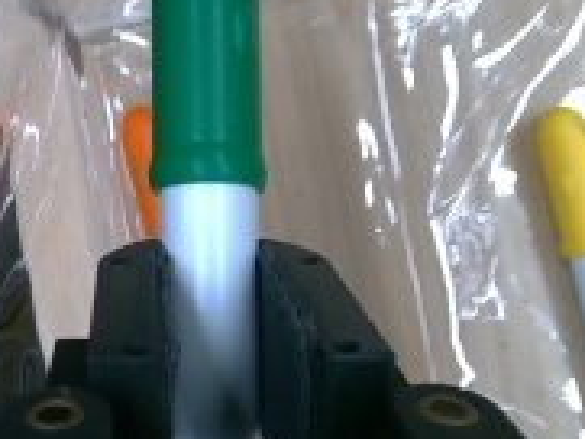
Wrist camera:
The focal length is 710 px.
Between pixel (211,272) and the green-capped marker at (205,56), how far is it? The distance is about 36 millimeters.
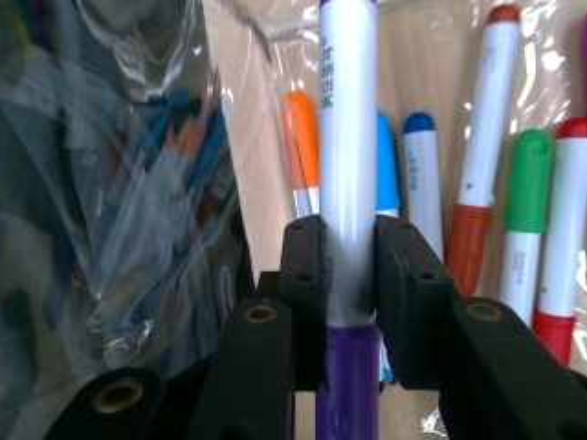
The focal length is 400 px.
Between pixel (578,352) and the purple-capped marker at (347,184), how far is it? The distance is about 173 millimeters.
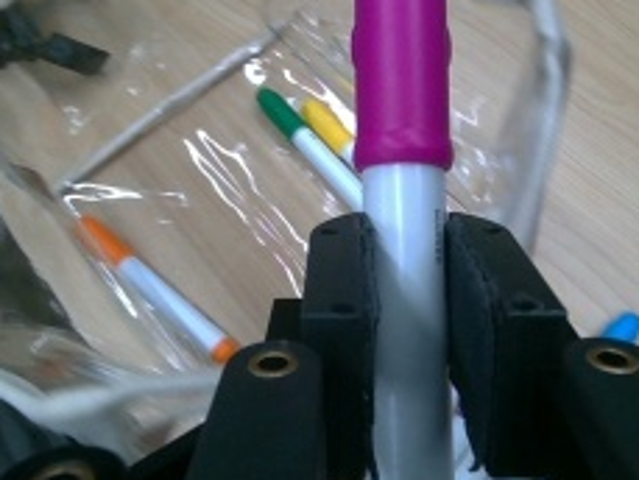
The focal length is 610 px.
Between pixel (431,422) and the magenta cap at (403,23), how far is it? The distance is about 70 millimeters.
